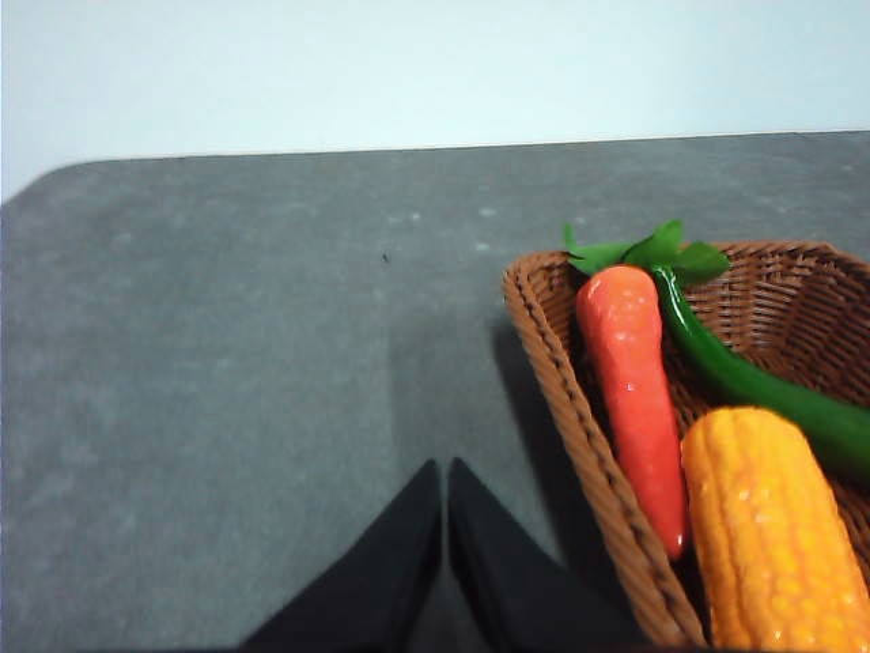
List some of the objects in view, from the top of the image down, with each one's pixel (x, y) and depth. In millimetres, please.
1. brown wicker basket: [799, 312], 351 mm
2. red carrot: [619, 319], 292 mm
3. yellow corn cob: [778, 562], 181 mm

